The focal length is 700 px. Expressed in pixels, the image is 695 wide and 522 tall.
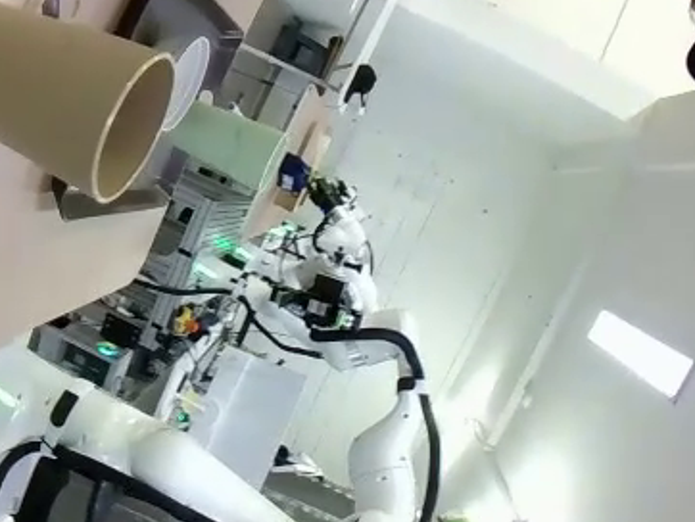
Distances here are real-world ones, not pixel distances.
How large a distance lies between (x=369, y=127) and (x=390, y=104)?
0.810 feet

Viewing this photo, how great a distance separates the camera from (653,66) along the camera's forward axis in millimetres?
4505

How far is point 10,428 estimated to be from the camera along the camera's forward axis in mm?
959

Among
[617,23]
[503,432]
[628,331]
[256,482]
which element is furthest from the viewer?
[617,23]

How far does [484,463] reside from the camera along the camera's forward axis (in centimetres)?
420.8

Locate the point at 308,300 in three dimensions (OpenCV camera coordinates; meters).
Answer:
(-0.068, 0.068, 1.207)

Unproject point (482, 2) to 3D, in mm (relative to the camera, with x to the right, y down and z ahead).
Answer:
(814, -1567, 3975)

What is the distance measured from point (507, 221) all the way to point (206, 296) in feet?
11.264

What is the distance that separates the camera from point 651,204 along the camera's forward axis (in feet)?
11.642

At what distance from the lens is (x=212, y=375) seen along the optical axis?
2.699m

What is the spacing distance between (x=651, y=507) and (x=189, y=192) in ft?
6.653

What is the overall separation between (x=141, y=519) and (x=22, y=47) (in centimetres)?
452.1

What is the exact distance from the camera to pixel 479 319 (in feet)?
18.574

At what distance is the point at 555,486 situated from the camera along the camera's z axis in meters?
3.150

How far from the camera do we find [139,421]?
1.007m

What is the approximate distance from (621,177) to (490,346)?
167.6cm

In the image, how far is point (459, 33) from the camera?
4.052m

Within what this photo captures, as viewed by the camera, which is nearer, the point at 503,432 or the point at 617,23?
the point at 503,432

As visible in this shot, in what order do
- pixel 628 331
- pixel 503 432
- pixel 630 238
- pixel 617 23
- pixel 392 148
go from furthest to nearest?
pixel 392 148, pixel 617 23, pixel 503 432, pixel 630 238, pixel 628 331

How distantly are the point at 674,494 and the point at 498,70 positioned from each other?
296.8 centimetres

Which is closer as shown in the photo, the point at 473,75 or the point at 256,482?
the point at 256,482

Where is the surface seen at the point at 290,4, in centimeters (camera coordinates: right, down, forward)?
(-40.5, -186.7, 483.5)

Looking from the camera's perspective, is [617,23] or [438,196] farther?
[438,196]
